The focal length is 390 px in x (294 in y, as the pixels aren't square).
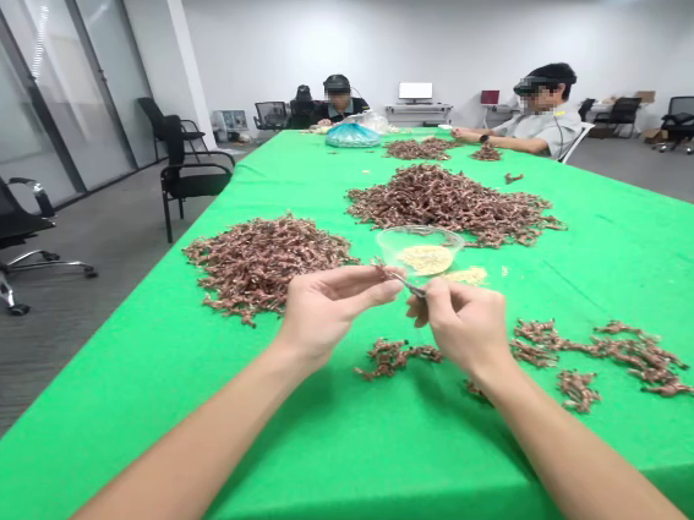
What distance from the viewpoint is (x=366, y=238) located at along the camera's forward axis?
2.501 feet

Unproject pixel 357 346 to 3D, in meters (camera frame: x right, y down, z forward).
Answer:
(0.014, 0.130, 0.448)

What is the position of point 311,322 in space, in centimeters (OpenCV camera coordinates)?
(-2.8, 6.7, 32.5)

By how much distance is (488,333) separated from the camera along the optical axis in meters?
0.323

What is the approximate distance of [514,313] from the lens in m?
0.504

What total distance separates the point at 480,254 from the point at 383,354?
0.352m

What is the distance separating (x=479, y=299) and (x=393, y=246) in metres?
0.361

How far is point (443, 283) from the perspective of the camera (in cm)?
35.2

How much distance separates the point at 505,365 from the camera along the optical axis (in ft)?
1.044

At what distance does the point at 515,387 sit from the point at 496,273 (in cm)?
34.1

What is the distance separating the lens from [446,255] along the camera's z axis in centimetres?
63.7

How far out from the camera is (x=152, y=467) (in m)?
0.266

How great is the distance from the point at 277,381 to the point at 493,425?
0.207 meters

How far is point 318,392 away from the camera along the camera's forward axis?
391mm

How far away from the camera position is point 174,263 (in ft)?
2.214

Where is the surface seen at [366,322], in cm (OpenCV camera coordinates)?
(2.7, 10.6, 50.8)
